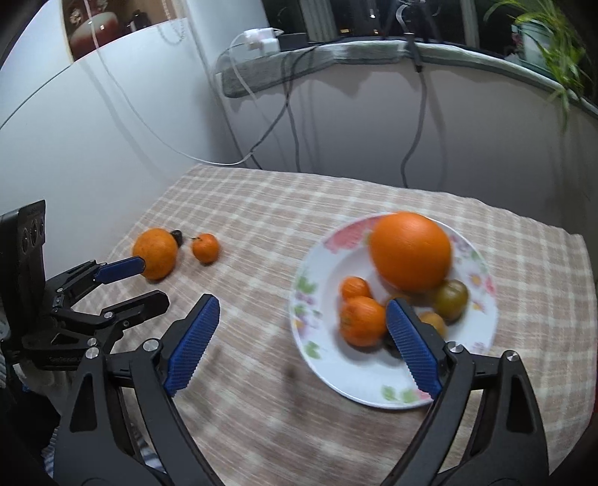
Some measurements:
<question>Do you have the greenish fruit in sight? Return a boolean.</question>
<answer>True</answer>
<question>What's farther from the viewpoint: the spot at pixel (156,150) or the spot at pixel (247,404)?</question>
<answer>The spot at pixel (156,150) is the farther one.</answer>
